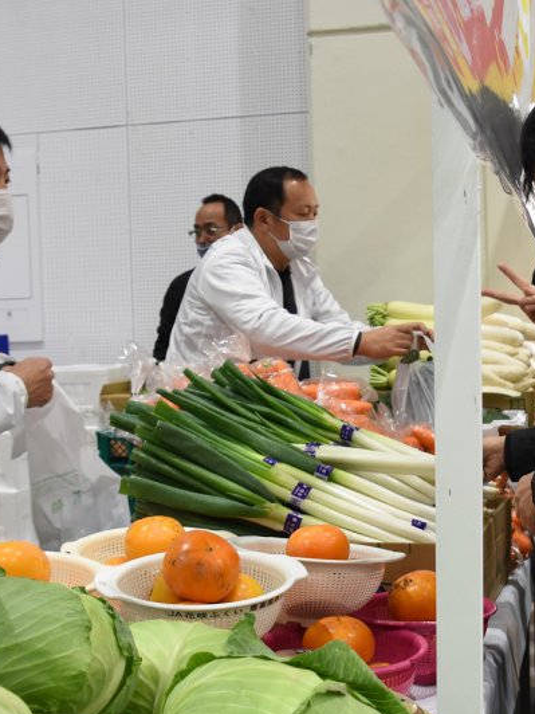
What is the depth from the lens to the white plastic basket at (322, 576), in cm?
181.6
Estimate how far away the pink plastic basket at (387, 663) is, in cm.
177.6
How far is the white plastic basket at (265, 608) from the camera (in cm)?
155.5
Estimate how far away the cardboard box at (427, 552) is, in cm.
213.7
